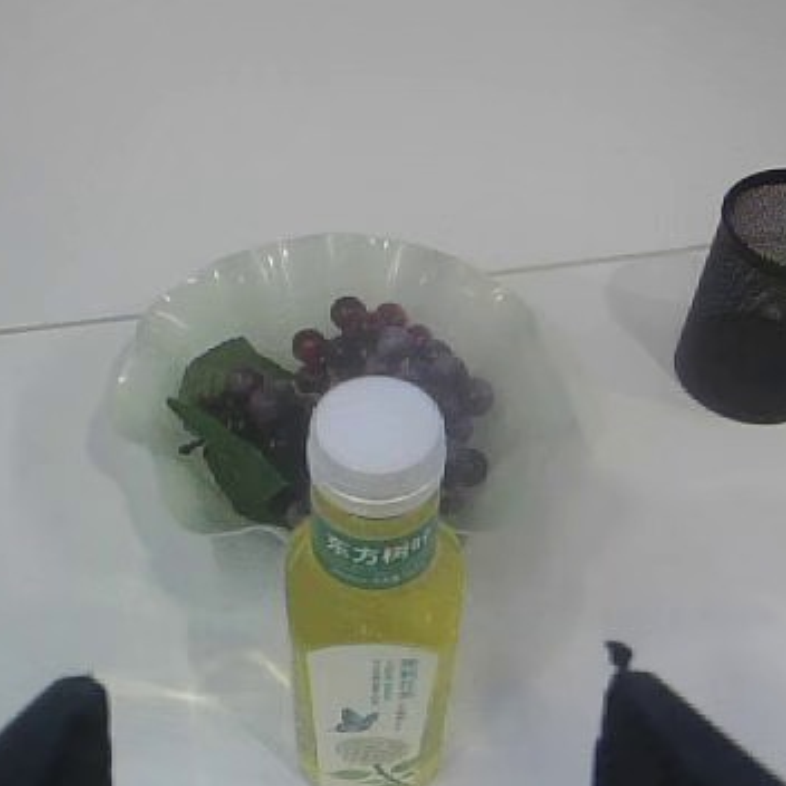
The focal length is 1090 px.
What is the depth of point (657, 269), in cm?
66.0
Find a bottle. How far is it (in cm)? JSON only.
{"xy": [371, 561], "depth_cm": 33.4}
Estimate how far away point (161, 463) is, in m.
0.513
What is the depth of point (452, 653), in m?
0.371
